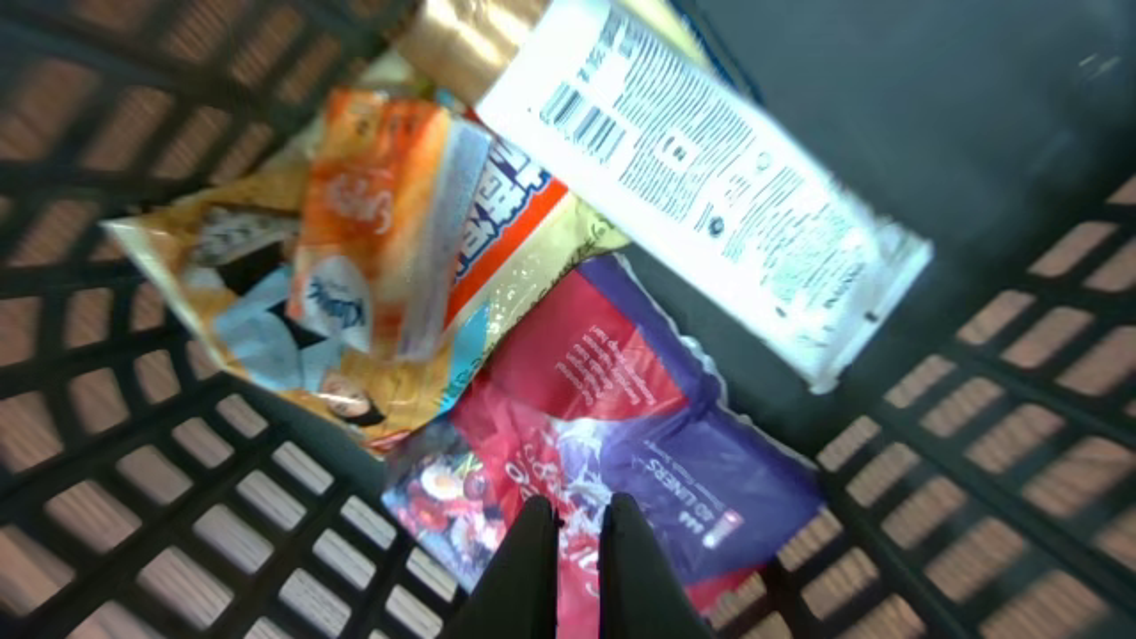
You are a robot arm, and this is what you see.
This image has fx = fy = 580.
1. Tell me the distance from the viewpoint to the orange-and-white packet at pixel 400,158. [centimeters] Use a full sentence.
The camera is separated from the orange-and-white packet at pixel 400,158 by 16.6 centimeters.
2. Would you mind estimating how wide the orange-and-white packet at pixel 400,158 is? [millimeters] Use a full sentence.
The span of the orange-and-white packet at pixel 400,158 from edge to edge is 51 millimeters.
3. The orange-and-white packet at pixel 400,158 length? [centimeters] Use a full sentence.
Physically, the orange-and-white packet at pixel 400,158 is about 7.4 centimeters in length.
